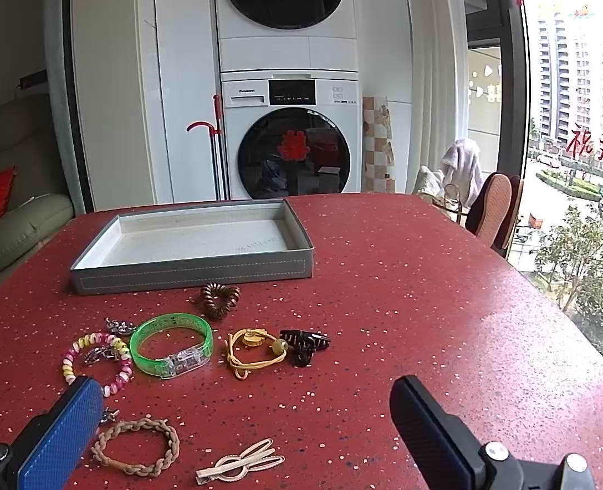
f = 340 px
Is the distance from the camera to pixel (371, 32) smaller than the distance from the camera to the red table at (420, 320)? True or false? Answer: false
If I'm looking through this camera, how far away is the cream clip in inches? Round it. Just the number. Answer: 7
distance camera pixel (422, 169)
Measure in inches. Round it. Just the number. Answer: 44
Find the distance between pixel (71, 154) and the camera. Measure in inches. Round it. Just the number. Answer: 41
